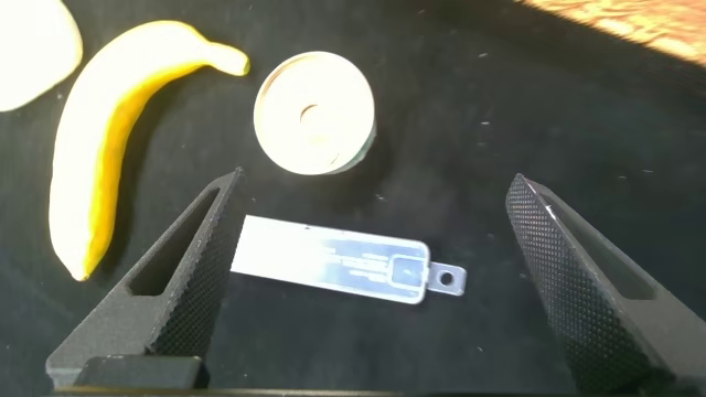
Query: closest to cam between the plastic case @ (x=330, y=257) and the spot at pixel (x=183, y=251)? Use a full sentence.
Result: Comparing the plastic case @ (x=330, y=257) and the spot at pixel (x=183, y=251), the smaller distance from the camera belongs to the spot at pixel (x=183, y=251).
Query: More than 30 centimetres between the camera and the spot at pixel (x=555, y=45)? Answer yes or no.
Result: no
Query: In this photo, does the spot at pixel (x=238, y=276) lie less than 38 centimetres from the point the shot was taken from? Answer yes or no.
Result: yes
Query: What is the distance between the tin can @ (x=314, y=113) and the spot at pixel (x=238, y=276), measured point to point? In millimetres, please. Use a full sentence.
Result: The vector from the tin can @ (x=314, y=113) to the spot at pixel (x=238, y=276) has a length of 119 millimetres.
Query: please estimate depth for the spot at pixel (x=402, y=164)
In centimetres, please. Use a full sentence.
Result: The estimated depth of the spot at pixel (x=402, y=164) from the camera is 21.7 centimetres.
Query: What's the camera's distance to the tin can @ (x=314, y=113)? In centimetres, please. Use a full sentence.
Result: The tin can @ (x=314, y=113) lies at roughly 19.3 centimetres from the camera.
